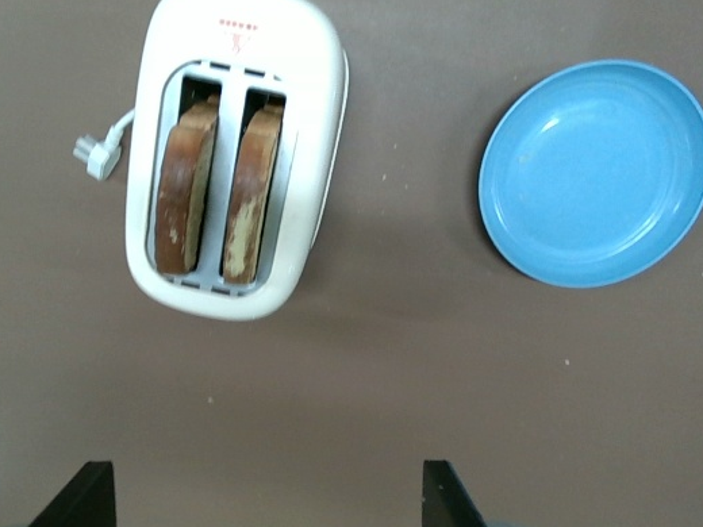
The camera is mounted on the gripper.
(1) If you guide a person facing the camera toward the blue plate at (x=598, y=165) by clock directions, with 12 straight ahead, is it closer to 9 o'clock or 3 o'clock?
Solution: 9 o'clock
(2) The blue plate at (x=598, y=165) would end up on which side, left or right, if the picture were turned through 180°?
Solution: left
